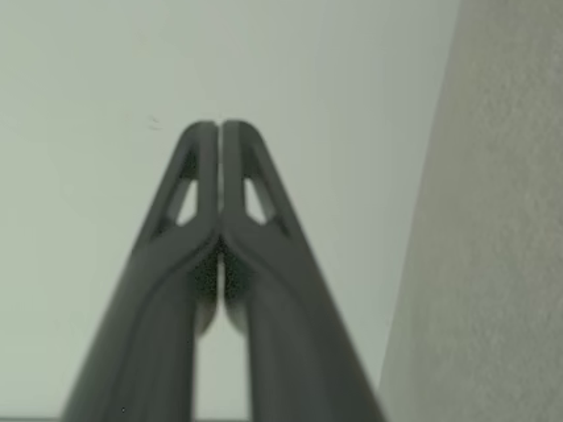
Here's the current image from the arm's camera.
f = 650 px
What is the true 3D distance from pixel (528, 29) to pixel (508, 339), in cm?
It's about 14.6 cm.
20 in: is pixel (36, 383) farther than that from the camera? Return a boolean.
true
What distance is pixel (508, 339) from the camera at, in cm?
The depth is 32.9 cm.
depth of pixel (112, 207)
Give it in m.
About 0.789 m from the camera.
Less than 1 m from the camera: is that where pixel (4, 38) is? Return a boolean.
true
